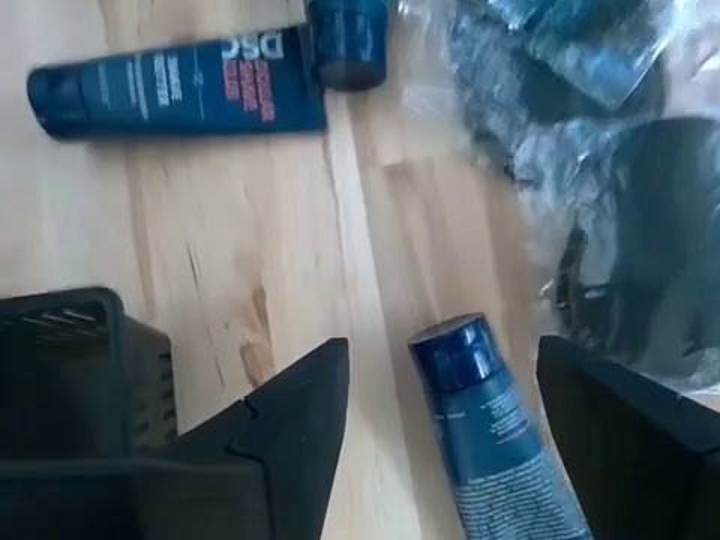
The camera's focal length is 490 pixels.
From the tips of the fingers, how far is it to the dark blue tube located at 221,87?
137 mm
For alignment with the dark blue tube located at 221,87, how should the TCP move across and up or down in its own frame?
80 mm to the left, 56 mm up
